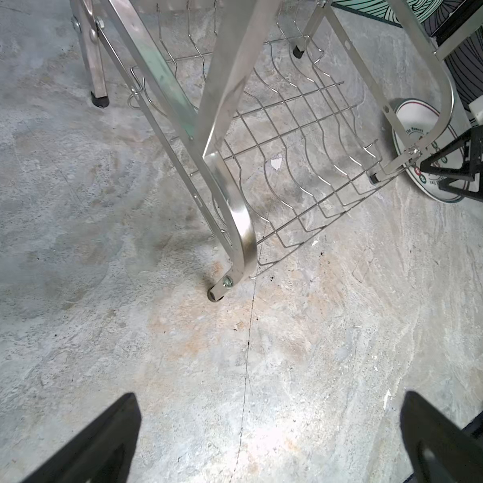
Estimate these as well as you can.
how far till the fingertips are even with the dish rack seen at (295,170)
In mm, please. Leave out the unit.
318
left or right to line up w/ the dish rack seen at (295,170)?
right
